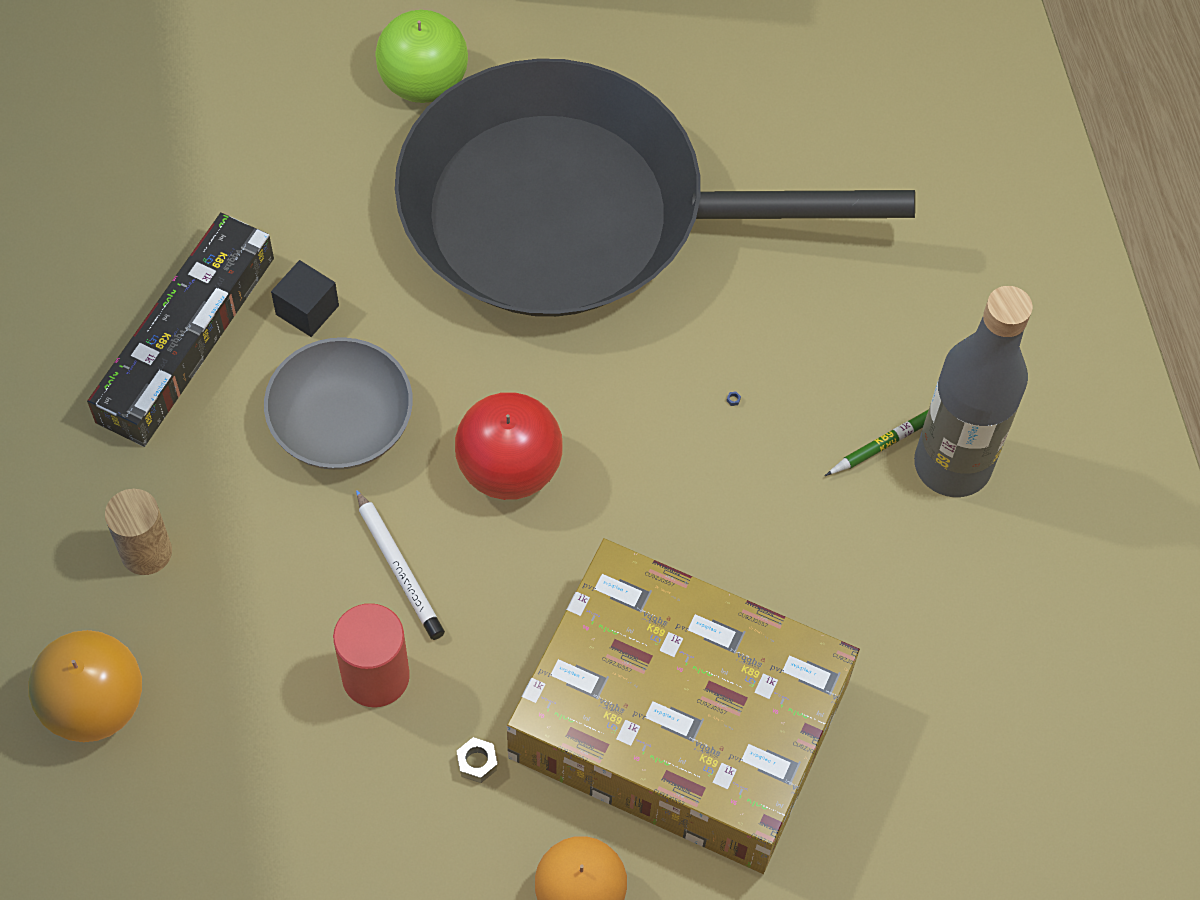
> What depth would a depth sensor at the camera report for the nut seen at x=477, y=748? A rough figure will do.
about 1.6 m
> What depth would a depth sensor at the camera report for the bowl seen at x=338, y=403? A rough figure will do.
about 1.7 m
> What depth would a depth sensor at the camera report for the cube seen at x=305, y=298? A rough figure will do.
about 1.7 m
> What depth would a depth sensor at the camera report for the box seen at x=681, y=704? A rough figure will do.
about 1.5 m
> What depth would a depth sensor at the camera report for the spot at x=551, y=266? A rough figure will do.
about 1.8 m
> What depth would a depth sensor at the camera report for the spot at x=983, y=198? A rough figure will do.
about 1.8 m
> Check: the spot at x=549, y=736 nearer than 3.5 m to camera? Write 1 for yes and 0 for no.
1
